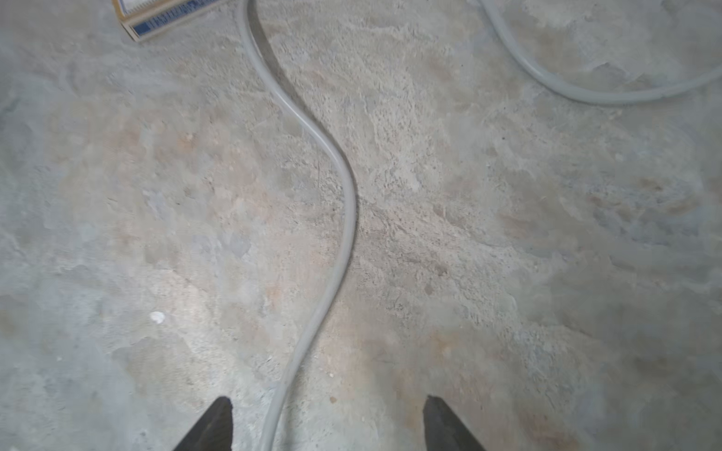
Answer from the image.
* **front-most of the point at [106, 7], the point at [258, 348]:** The point at [258, 348].
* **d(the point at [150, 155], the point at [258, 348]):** 14.5 cm.
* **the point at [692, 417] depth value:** 18.1 cm.
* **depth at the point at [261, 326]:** 18.3 cm.
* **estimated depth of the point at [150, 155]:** 20.5 cm.
